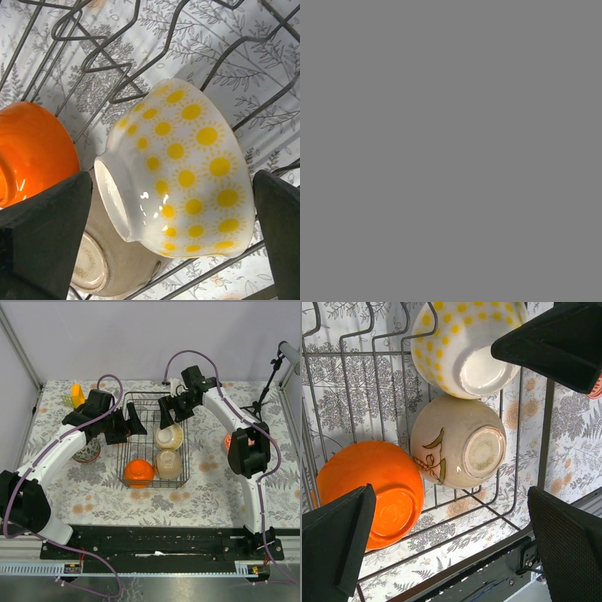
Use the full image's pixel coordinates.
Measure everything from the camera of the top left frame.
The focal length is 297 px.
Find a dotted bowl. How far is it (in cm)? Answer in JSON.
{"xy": [188, 163], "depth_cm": 13.6}
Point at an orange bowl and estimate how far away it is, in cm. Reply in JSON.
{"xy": [17, 153], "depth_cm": 25.3}
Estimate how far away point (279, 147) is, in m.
0.228
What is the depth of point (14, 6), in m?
0.301
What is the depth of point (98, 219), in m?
0.208
